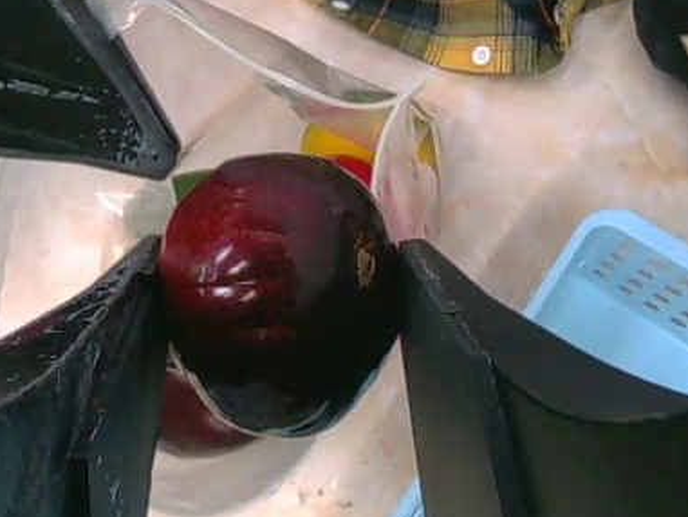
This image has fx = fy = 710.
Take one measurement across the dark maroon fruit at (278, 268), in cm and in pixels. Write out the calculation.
True size ≈ 5.4 cm
Endpoints: (266, 153), (297, 435)
Apparent size = sqrt((297 - 266)^2 + (435 - 153)^2) = 284 px
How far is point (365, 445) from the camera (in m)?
0.38
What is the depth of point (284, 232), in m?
0.12
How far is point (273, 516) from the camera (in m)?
0.37
